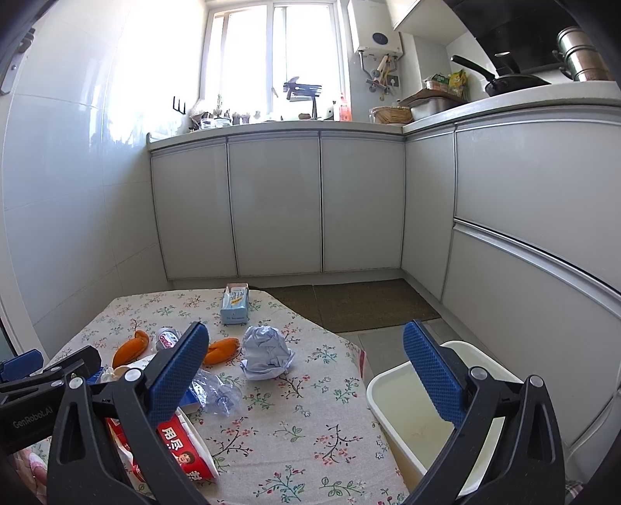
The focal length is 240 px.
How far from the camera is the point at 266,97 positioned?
140.3cm

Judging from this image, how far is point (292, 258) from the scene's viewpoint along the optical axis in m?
1.094

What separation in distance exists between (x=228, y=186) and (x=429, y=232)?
0.854 m

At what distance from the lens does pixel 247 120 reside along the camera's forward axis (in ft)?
4.603

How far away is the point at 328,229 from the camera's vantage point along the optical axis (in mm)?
1058

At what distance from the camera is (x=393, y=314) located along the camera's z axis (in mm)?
894

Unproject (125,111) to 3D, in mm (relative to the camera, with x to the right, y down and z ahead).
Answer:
(-741, -602, 634)

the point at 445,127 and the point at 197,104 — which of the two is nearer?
the point at 445,127

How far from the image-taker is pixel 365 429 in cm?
21.6

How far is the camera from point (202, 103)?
4.359ft

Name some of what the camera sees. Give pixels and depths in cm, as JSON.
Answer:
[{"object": "cream bin", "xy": [400, 412], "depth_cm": 33.8}, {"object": "brown mat", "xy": [349, 303], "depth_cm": 100.4}, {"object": "paper ball", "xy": [266, 357], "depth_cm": 29.9}]

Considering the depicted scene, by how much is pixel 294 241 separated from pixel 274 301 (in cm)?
57.7

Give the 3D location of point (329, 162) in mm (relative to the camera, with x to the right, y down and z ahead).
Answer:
(103, -404, 964)

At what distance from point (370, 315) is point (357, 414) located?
0.691 meters

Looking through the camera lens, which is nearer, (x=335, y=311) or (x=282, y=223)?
(x=335, y=311)

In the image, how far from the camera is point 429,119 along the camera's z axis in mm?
680

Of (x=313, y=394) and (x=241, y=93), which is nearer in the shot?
(x=313, y=394)

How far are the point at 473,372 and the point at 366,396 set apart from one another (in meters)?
0.247
